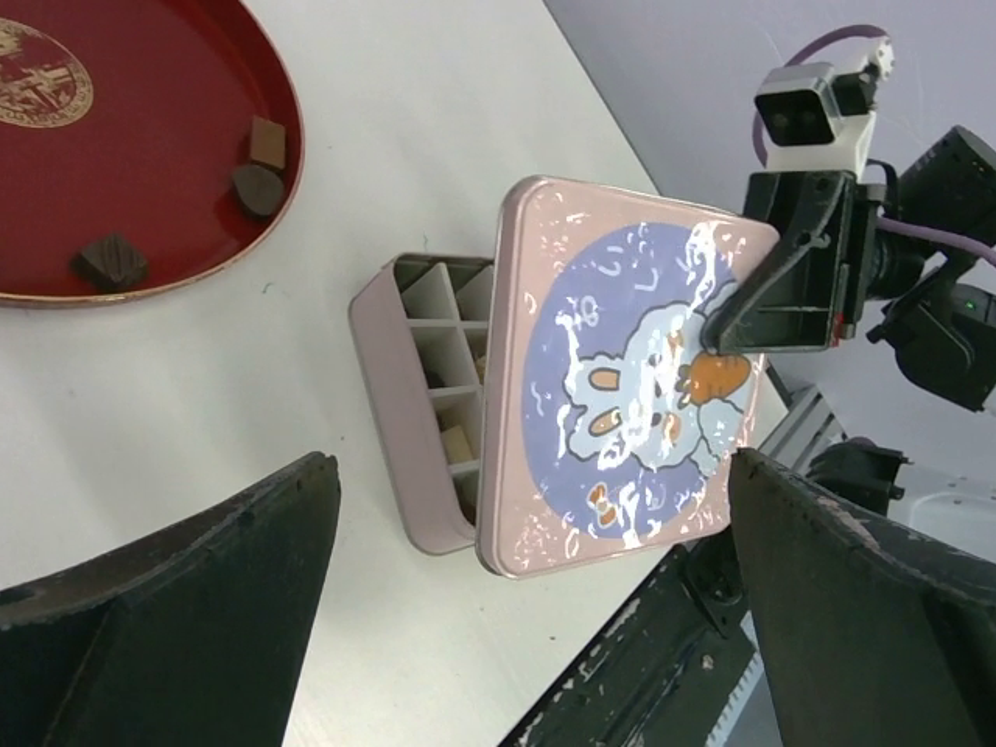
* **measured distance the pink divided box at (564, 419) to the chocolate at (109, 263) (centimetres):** 24.3
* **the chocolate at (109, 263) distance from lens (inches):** 13.3
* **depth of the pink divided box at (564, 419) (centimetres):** 31.2
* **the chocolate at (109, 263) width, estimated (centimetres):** 2.7
